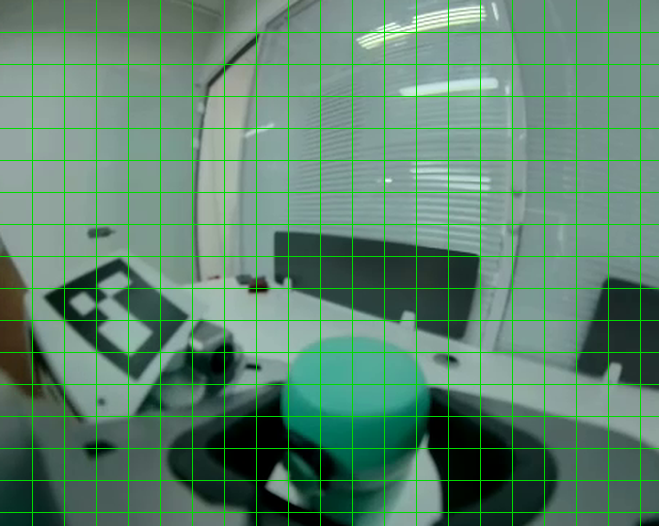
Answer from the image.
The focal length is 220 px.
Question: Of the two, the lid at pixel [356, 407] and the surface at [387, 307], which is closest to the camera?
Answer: the lid at pixel [356, 407]

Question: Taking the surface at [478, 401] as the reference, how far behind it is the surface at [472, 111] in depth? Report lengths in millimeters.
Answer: around 393 mm

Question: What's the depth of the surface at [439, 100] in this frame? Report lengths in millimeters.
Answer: around 515 mm

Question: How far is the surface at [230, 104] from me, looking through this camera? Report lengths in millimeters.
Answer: around 1763 mm

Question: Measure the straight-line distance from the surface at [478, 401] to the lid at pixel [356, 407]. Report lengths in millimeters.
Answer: around 53 mm

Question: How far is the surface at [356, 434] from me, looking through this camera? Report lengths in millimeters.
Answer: around 68 mm

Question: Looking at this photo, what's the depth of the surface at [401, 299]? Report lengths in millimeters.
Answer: around 599 mm

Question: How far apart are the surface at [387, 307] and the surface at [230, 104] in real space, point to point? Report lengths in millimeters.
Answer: around 2281 mm

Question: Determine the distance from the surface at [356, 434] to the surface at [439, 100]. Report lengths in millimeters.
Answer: around 769 mm

